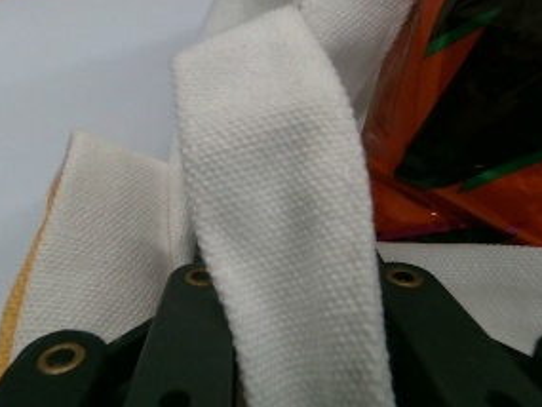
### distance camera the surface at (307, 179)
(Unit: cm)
6.9

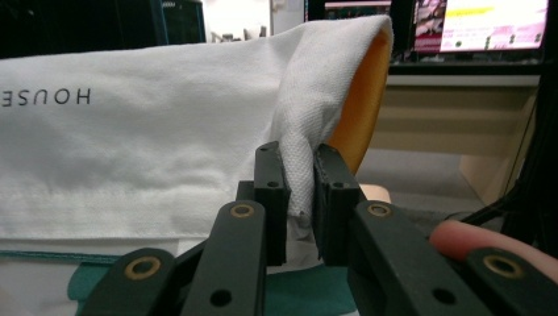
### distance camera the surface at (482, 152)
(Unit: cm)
146.8

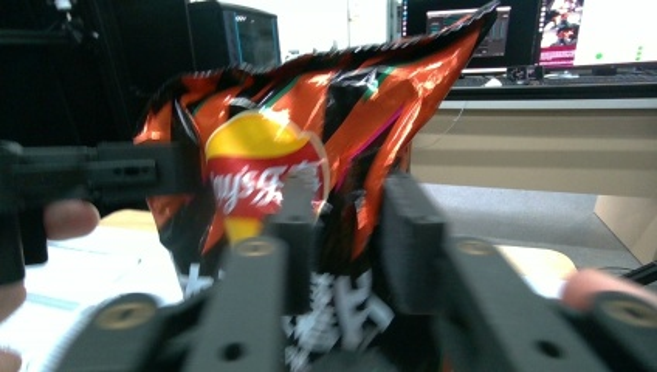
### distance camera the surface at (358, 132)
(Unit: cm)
12.6

